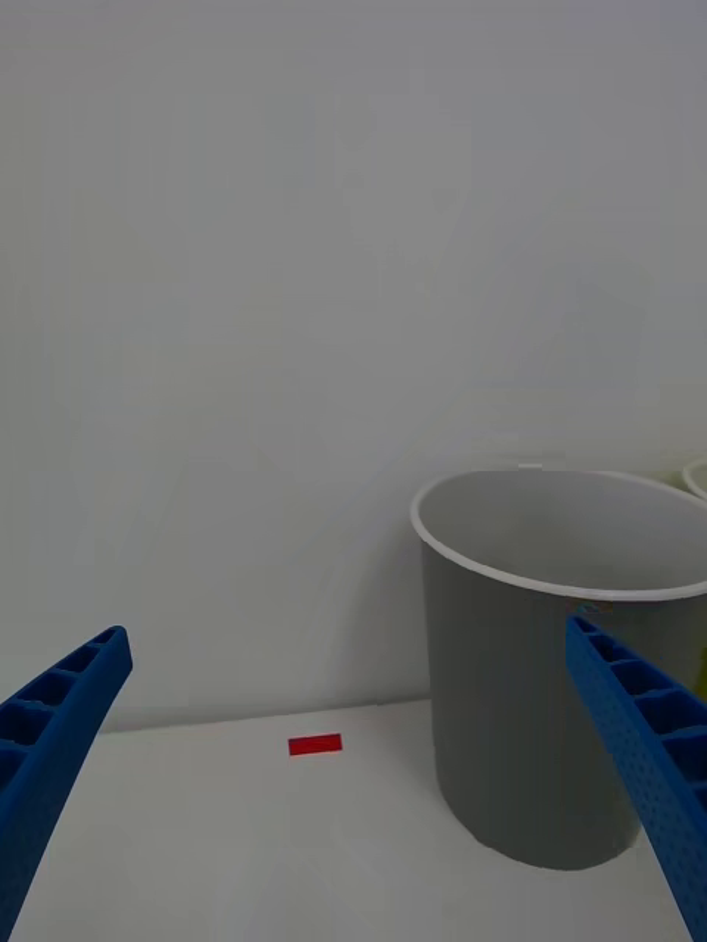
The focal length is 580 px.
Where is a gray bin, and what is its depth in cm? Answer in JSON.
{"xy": [544, 708], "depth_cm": 34.0}
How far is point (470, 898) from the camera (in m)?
0.371
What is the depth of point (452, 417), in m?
0.475
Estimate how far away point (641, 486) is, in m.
0.442
